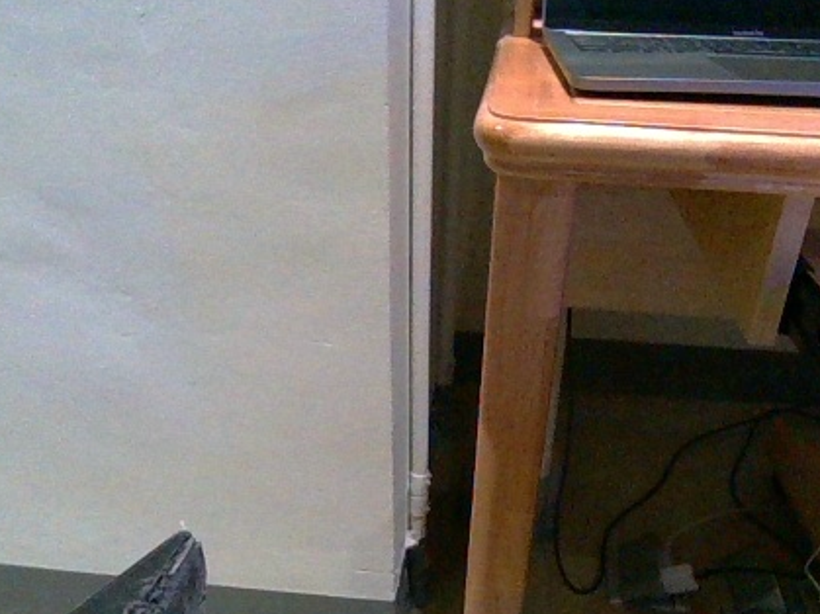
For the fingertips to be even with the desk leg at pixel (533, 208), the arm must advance 28.7 cm.
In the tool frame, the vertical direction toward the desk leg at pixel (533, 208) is down.
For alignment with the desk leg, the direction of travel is right.
